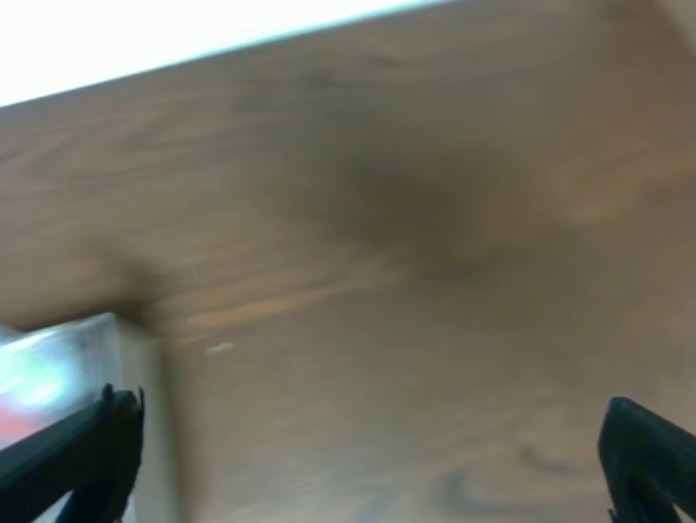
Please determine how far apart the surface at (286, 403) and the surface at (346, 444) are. 2.6 inches
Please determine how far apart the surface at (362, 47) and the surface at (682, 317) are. 18.3 inches
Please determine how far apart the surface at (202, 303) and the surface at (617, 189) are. 17.8 inches
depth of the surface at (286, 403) 17.0 inches
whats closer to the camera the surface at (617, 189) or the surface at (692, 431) The surface at (692, 431)
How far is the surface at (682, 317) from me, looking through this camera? 17.4 inches
